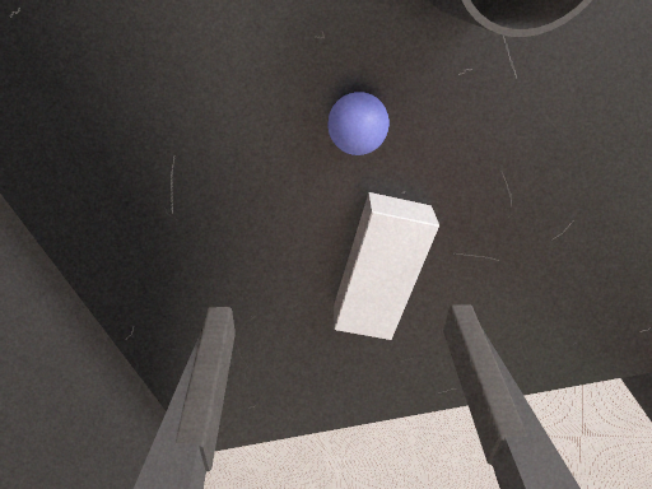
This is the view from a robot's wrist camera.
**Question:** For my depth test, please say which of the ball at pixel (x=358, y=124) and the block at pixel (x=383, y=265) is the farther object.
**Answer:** The block.

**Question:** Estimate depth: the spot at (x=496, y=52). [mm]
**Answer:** 283 mm.

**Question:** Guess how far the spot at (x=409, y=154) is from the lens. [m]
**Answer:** 0.320 m.

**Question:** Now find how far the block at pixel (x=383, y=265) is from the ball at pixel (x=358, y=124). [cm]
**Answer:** 11.2 cm.

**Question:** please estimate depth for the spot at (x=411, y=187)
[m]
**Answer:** 0.334 m.

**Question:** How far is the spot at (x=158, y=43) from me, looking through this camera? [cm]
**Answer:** 28.3 cm.

